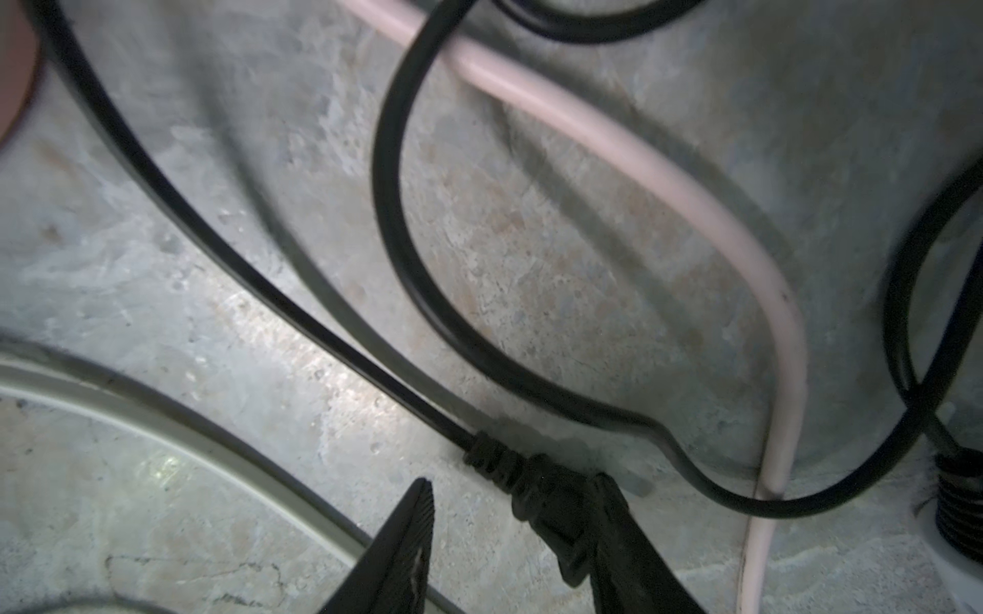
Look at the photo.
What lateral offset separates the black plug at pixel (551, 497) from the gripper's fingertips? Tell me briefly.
Should be 1.4 cm right.

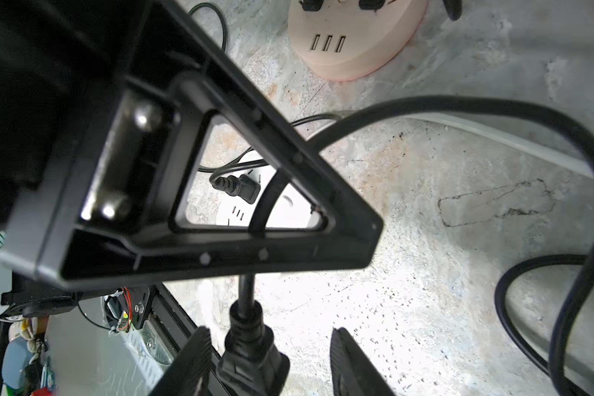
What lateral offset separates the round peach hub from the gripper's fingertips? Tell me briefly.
Should be 6.7 cm right.

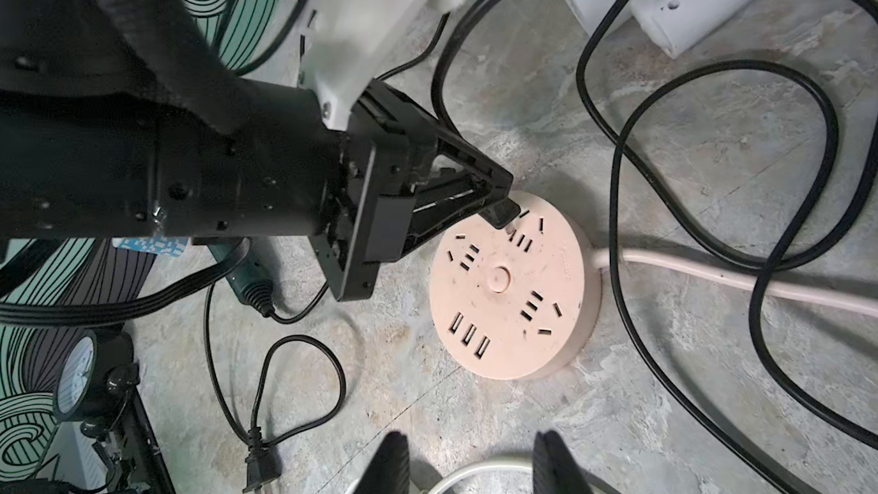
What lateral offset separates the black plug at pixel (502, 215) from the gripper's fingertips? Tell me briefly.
Should be 2.3 cm right.

